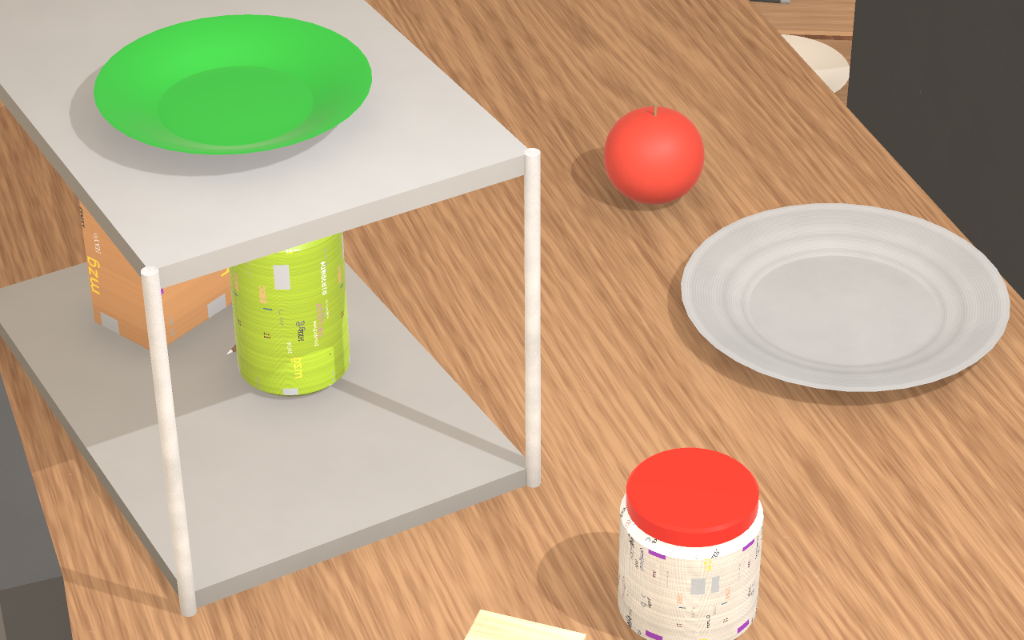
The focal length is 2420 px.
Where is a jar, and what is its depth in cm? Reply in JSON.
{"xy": [690, 546], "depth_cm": 146.1}
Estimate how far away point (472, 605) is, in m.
1.549
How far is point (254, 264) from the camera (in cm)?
163.6
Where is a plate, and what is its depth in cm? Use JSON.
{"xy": [233, 84], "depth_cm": 155.5}
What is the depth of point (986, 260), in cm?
182.8
